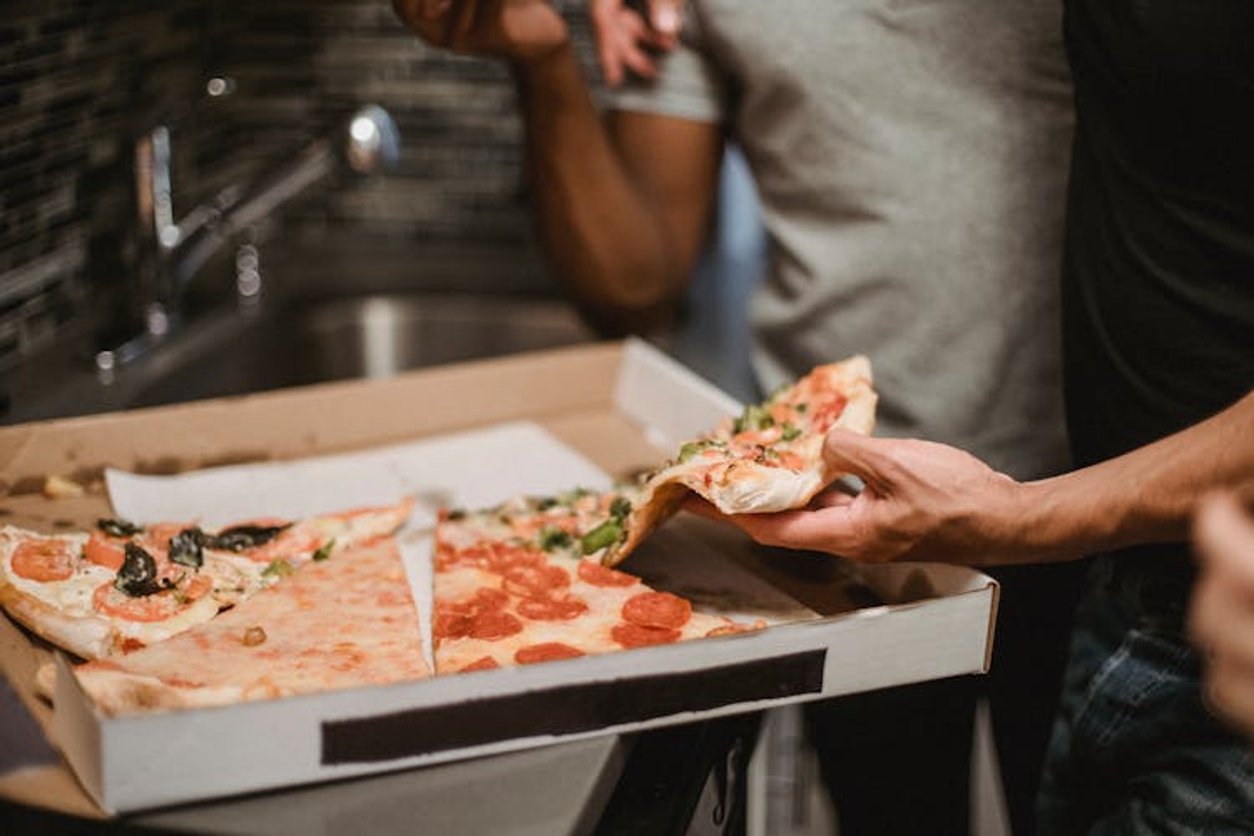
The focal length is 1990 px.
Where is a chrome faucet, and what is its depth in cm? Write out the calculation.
Location: (226, 216)
Endpoints: (96, 356), (380, 109)
Size in the image = √((380 - 96)² + (356 - 109)²) = 376 px
True size ≈ 26.6 cm
Distance = focal length × true size / size in the image = 1990 × 26.6 / 376 = 140.8 cm
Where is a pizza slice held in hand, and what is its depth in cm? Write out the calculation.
Location: (756, 453)
Endpoints: (602, 554), (873, 390)
Size in the image = √((873 - 602)² + (554 - 390)²) = 317 px
True size ≈ 17.0 cm
Distance = focal length × true size / size in the image = 1990 × 17.0 / 317 = 106.7 cm
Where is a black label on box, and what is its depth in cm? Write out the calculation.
Location: (569, 711)
Endpoints: (323, 746), (820, 671)
Size in the image = √((820 - 323)² + (746 - 671)²) = 503 px
True size ≈ 22.5 cm
Distance = focal length × true size / size in the image = 1990 × 22.5 / 503 = 89.0 cm
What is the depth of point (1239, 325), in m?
0.968
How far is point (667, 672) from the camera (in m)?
0.906
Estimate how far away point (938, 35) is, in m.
1.174
